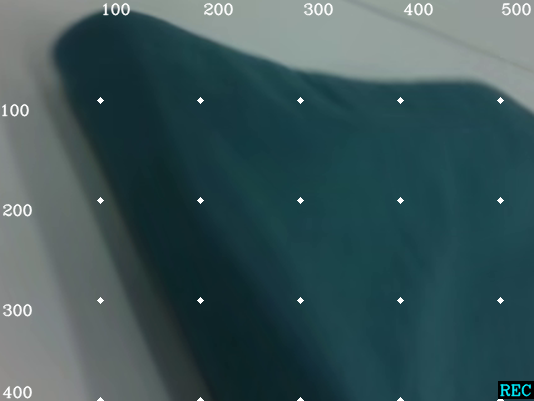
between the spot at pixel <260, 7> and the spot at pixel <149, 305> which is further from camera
the spot at pixel <260, 7>
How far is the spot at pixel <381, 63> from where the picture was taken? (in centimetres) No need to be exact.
~41 centimetres
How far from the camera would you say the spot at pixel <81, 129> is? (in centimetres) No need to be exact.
~24 centimetres
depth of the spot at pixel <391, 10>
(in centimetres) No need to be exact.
~45 centimetres
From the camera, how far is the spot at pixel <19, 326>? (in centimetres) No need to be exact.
~19 centimetres
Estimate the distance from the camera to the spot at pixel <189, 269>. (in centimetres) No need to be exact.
~22 centimetres
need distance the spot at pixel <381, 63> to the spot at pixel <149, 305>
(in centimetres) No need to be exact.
~23 centimetres
